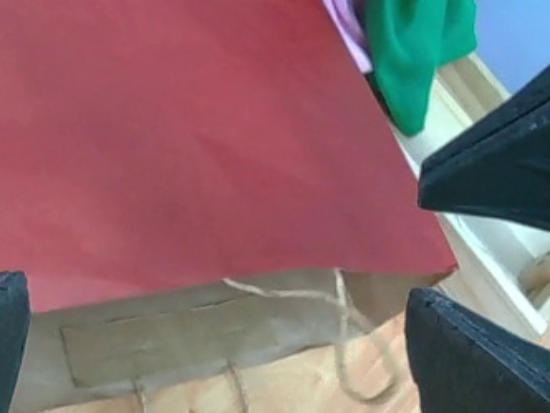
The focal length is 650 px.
How far away does the spot at (63, 158) sit from the point where this was shot (inches)? Format: JSON
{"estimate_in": 11.7}
Kindly provide the distance between the spot at (547, 388) and the spot at (227, 178). (Unit: inches) Format: JSON
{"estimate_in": 9.8}
How far does the spot at (310, 4) lie from the point of view of this shot (inches)? Format: JSON
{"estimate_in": 18.6}
Distance of the spot at (284, 32) from camera < 30 inches? Format: JSON
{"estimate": true}
From this vantage point, how far off is the spot at (68, 90) (inches)? Format: JSON
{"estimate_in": 12.5}
Work out which of the spot at (357, 57) and the spot at (227, 178) is closer to the camera. Format: JSON
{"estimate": "spot at (227, 178)"}
